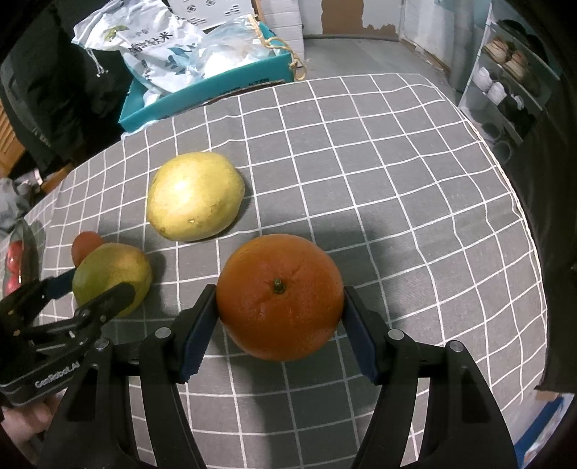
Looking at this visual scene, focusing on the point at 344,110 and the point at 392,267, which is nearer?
the point at 392,267

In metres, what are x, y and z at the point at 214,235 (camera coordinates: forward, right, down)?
(0.173, -0.059, 0.001)

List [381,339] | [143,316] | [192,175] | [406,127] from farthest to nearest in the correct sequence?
[406,127]
[143,316]
[192,175]
[381,339]

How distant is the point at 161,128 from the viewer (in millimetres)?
211

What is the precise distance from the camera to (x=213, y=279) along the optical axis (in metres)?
0.173

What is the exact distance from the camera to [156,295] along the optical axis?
0.171 metres

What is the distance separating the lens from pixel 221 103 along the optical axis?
0.695 ft

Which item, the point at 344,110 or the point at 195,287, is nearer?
the point at 195,287

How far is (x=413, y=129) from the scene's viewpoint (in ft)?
0.623

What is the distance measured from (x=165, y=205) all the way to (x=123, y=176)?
6.00 inches

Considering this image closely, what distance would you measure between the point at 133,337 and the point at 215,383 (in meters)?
0.093

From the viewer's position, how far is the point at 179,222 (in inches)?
5.55

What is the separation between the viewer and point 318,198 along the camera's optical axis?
0.612ft

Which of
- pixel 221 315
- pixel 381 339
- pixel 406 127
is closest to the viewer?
pixel 381 339

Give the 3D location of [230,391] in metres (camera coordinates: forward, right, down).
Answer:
(0.131, -0.042, 0.116)

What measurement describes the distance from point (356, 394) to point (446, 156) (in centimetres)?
22.2

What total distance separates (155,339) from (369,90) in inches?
11.29

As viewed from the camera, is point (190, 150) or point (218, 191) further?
point (190, 150)

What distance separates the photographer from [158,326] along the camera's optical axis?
0.523 feet

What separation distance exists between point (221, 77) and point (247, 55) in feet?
0.266

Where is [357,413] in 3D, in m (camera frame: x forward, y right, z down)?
(0.114, 0.050, 0.125)

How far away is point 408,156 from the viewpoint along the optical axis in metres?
0.183

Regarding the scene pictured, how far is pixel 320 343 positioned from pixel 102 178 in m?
0.317
